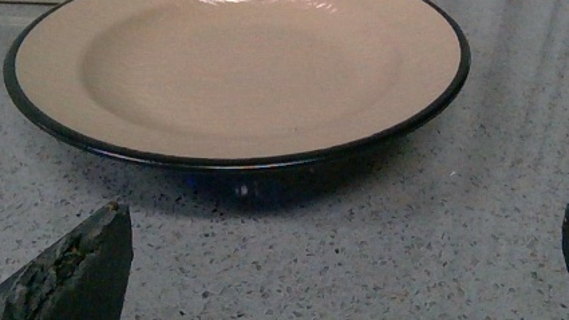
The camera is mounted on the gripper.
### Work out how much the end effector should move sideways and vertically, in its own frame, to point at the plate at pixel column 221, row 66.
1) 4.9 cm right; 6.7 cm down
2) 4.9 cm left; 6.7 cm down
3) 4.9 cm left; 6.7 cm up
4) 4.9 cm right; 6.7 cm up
2) 4.9 cm left; 6.7 cm down

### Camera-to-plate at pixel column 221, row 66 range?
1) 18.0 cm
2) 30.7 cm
2) 30.7 cm

